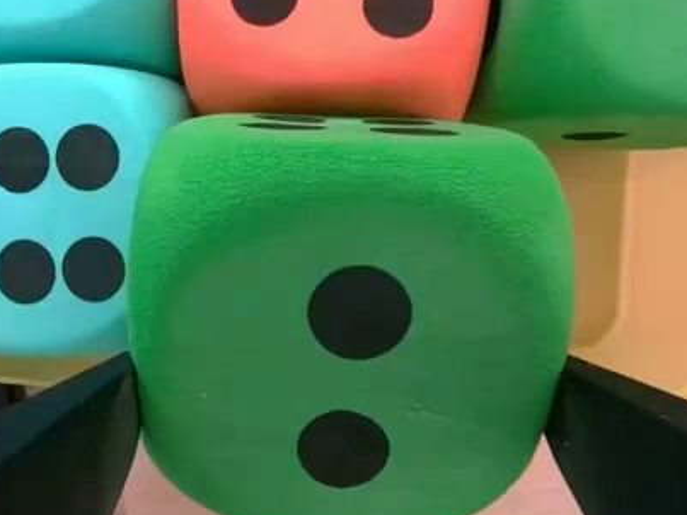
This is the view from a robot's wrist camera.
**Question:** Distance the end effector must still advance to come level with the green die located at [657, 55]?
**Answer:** The green die located at [657, 55] is 37mm ahead.

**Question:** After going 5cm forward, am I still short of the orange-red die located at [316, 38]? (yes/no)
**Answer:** No

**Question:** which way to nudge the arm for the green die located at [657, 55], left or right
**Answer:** For the green die located at [657, 55], it's right.

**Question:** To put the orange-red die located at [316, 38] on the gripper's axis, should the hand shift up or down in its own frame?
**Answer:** Shift up.

